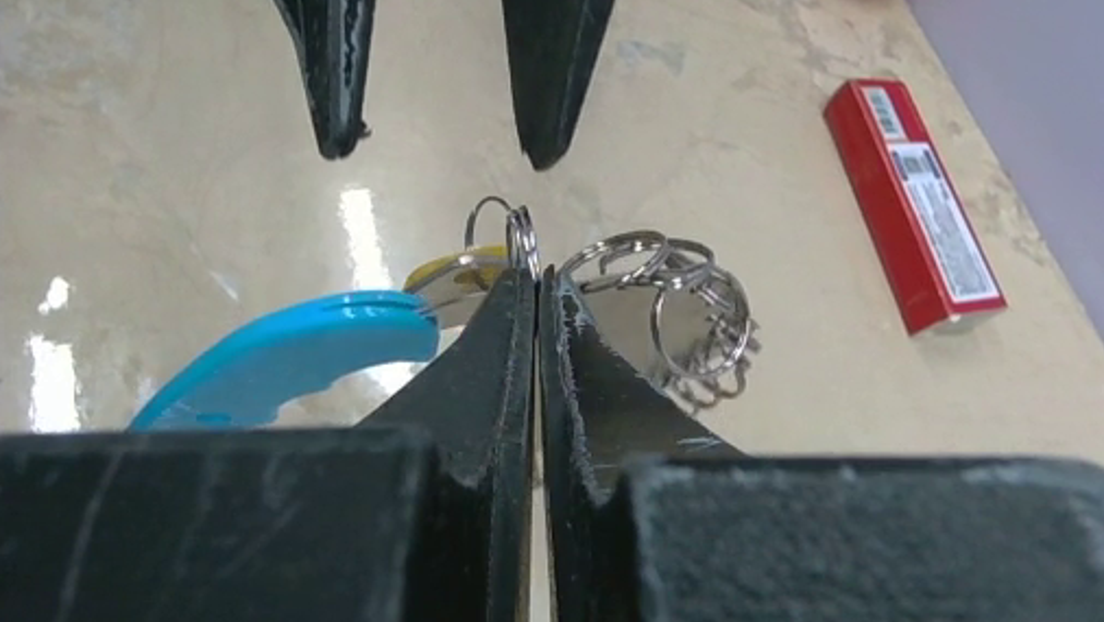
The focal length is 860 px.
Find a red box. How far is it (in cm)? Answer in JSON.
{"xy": [943, 280], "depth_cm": 55.5}
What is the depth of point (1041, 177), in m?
0.649
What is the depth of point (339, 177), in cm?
53.6
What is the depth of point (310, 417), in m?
0.461
